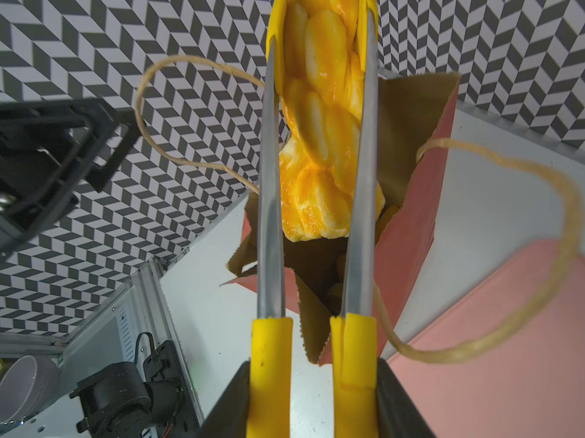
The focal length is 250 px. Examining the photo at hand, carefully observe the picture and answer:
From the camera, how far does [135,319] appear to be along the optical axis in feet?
1.728

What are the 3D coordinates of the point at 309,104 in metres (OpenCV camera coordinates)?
(0.008, -0.052, 0.122)

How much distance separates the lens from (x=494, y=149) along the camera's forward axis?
42.0cm

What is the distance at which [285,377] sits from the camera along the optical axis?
75 millimetres

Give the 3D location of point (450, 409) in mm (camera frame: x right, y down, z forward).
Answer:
(194, 219, 295)

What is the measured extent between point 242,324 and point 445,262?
34.7 centimetres

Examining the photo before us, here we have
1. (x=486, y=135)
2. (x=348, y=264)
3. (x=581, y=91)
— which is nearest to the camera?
(x=348, y=264)

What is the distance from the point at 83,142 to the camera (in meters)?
0.135

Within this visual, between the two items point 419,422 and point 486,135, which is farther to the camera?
point 486,135

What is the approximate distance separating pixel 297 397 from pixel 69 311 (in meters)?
0.547

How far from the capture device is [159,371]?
442 millimetres

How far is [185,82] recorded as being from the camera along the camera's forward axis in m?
0.445

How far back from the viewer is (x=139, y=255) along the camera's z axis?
0.569m

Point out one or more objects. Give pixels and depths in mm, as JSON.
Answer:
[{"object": "twine handle", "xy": [550, 289], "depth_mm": 311}]

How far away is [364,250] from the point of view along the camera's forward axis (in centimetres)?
8.3

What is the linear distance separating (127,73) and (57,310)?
493 mm

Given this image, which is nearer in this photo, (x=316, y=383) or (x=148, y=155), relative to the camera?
(x=316, y=383)

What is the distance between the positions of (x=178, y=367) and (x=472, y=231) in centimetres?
54.1
